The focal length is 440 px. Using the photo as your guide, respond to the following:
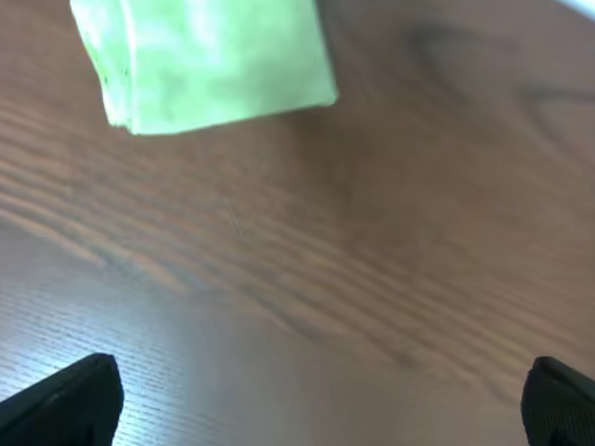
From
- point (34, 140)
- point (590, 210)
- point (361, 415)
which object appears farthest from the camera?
point (590, 210)

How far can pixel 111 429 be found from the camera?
0.10 meters

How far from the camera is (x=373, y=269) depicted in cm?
33.7

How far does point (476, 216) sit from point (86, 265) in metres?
0.30

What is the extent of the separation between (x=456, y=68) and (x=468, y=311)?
0.20m

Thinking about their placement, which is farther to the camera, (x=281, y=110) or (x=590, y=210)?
(x=590, y=210)

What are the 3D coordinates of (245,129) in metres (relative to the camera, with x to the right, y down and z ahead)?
(-0.038, -0.069, 0.327)

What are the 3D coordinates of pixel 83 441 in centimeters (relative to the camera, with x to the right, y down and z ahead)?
(-4.1, 4.1, 8.5)

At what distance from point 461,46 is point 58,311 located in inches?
14.47

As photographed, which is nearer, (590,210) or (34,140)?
(34,140)

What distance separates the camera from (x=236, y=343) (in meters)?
0.32

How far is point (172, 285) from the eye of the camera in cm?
31.1

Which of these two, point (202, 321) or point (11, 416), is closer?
point (11, 416)

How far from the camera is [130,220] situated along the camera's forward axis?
30.9cm

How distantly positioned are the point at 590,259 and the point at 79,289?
0.41 metres

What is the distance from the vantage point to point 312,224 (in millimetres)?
331

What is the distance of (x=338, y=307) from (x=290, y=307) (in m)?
0.04

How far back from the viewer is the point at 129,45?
28.2 cm

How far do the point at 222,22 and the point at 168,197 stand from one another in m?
0.12

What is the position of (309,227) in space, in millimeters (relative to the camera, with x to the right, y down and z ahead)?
(9, 3, 330)

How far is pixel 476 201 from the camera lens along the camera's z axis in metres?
0.36

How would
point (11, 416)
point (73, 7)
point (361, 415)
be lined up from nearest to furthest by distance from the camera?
point (11, 416), point (73, 7), point (361, 415)

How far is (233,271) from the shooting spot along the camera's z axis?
0.32 meters
